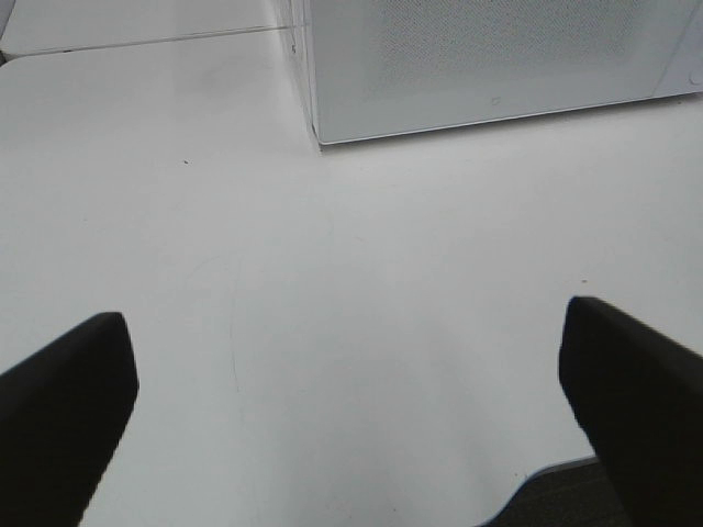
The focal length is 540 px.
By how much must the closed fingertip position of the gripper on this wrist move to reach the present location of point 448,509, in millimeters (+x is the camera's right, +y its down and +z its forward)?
(62, 138, 221)

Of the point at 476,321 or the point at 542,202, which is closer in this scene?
the point at 476,321

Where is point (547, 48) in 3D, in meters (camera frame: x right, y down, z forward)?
(0.185, -0.178, 0.511)

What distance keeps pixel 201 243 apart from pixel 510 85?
0.333 meters

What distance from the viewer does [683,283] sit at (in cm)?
45.1

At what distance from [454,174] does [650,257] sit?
7.39 inches

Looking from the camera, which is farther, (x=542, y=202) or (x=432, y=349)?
(x=542, y=202)

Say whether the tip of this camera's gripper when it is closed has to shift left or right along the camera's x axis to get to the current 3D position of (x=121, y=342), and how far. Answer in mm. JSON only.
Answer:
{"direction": "left", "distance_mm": 49}

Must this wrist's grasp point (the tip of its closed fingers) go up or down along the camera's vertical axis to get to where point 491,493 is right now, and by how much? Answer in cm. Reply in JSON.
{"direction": "down", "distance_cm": 13.0}

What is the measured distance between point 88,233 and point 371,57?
299mm

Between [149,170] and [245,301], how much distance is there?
195mm

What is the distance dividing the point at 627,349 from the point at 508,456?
29.8cm

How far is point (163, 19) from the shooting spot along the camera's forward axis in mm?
742

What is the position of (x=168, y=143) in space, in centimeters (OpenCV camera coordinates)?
(-19.1, -10.1, 57.4)

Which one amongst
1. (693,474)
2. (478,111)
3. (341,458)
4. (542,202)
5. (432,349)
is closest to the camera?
(693,474)

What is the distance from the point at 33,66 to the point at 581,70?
632 millimetres

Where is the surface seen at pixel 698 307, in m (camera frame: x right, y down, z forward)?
(0.277, 0.055, 0.436)

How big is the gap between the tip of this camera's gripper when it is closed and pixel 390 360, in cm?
29.5

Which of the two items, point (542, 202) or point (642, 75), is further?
point (642, 75)

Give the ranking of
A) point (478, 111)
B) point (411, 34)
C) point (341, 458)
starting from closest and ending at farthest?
point (341, 458) < point (411, 34) < point (478, 111)

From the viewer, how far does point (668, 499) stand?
3.48 inches

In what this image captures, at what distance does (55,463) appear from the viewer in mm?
92

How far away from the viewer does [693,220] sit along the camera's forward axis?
0.496 metres

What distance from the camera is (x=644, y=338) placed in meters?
0.098

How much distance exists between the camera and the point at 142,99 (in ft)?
2.051

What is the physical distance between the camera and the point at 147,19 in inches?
29.24

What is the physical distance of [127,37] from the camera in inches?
28.09
